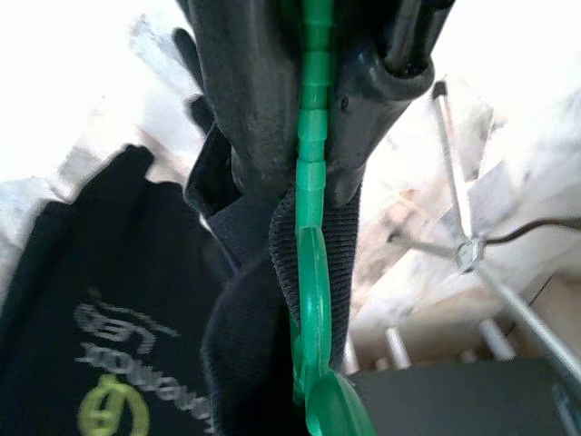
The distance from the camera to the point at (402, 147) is 889mm.
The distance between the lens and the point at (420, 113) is 835mm.
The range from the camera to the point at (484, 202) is 1019mm.
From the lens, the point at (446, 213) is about 1031mm away.
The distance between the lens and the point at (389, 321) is 1312mm.
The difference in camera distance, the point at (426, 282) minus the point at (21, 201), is 343mm.
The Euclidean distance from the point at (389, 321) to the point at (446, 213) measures 484mm.
